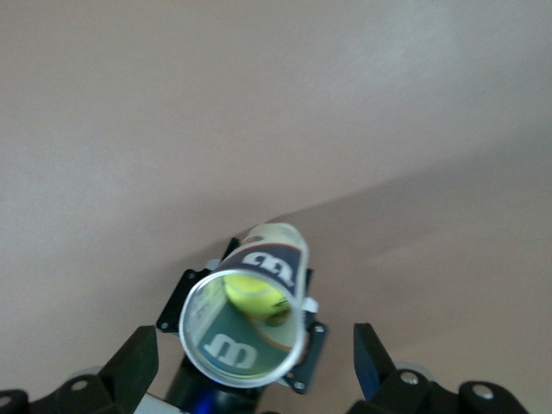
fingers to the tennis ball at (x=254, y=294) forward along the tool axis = 9.1 centimetres
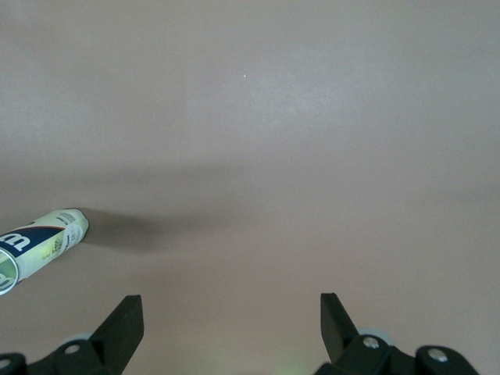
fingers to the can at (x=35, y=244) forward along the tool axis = 29.2 centimetres
